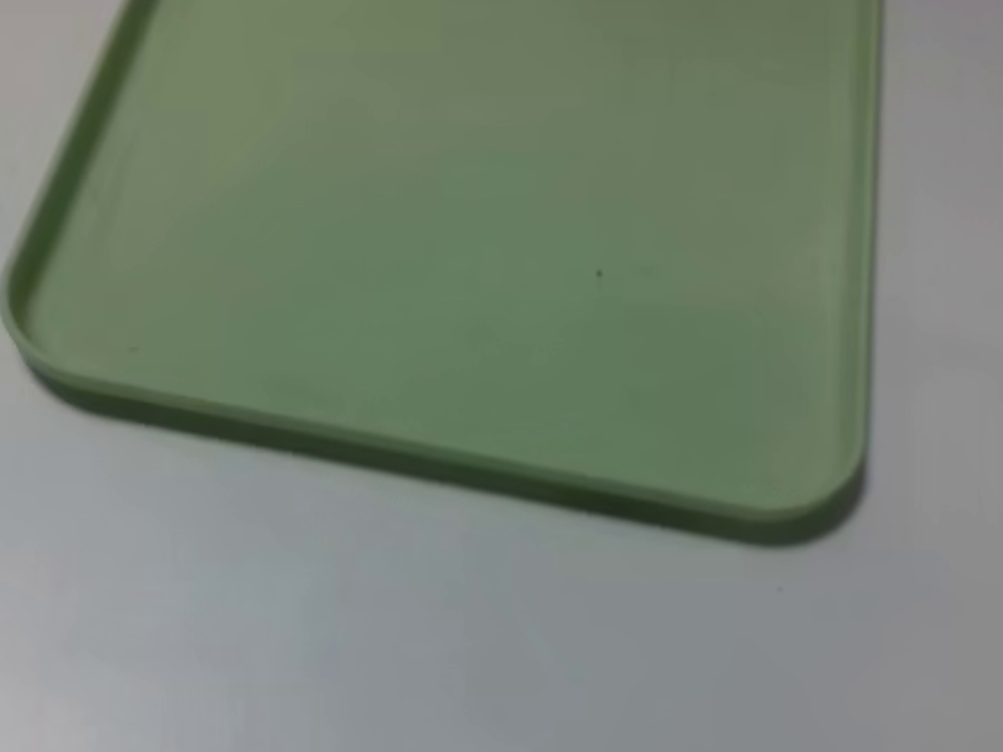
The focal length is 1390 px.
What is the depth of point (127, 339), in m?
0.432
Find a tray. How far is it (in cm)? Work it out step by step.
Location: (465, 238)
Endpoints: (30, 223), (870, 252)
Size in the image = sqrt((870 - 30)^2 + (252 - 223)^2) = 841 px
Real size ≈ 27.4 cm
Depth = focal length * real size / size in the image = 1390 * 27.4 / 841 = 45.3 cm
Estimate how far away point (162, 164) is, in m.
0.470
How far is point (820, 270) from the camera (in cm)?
46.7
